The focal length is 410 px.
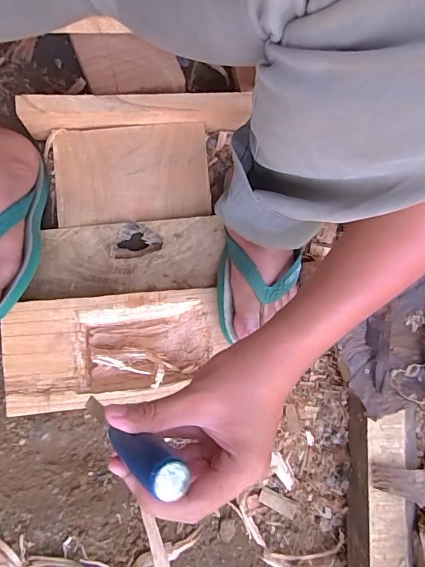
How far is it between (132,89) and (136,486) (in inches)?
18.46

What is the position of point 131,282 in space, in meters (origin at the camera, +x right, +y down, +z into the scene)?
(-0.097, -0.002, 0.493)

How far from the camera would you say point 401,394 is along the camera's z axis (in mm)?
425

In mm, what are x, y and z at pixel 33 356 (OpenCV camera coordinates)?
(-188, 77, 433)

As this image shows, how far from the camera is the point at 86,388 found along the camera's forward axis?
439mm

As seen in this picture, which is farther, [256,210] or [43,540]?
[43,540]

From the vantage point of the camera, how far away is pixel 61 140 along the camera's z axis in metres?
0.51

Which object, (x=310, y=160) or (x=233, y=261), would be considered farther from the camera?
(x=233, y=261)

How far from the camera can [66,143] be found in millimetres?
513

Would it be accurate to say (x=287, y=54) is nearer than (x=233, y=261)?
Yes

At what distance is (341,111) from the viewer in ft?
0.54

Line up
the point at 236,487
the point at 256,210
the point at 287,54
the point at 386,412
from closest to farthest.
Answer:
the point at 287,54, the point at 236,487, the point at 256,210, the point at 386,412

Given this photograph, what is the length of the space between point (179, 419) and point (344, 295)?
13.7 cm

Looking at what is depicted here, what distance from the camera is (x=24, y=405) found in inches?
16.63

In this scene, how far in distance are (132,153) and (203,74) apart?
0.586ft

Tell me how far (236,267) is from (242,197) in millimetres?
121

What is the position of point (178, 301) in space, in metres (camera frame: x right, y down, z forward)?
(-0.038, 0.021, 0.465)

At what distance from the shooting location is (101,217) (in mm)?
513

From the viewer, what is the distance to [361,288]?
27.9cm

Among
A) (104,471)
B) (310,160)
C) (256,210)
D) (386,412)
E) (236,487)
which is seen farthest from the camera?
(104,471)

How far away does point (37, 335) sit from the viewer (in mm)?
438

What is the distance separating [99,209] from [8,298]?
0.16 metres

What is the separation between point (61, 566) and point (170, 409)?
0.29m
